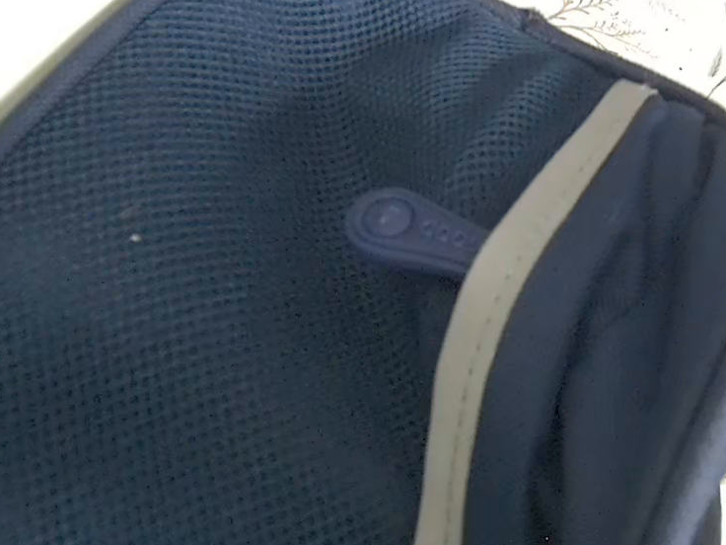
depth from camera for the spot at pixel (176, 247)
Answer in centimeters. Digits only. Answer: 13.7
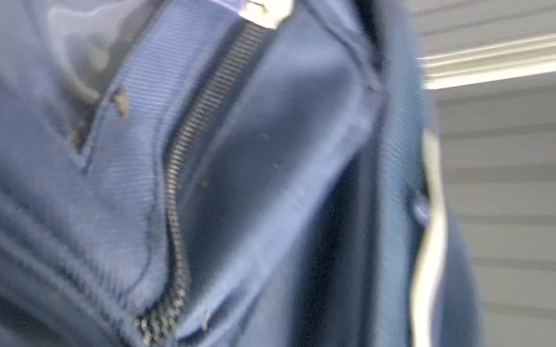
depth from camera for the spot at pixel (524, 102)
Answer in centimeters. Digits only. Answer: 81.6
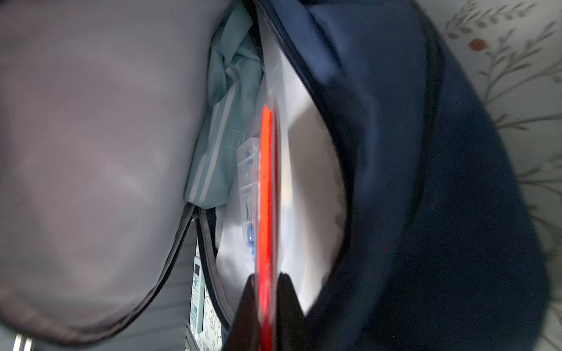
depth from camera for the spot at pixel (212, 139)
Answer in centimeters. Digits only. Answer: 25.0
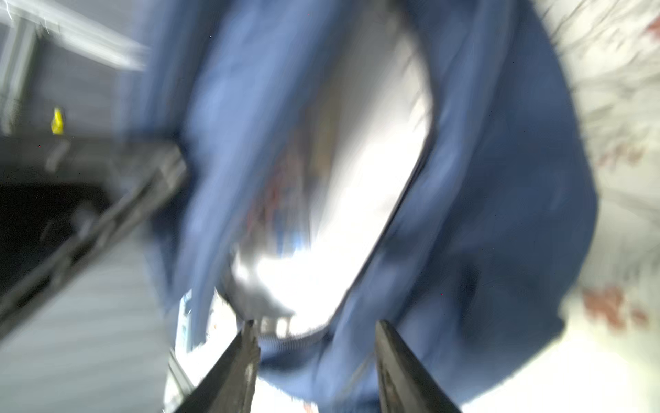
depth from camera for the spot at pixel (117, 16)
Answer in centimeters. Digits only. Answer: 53.7
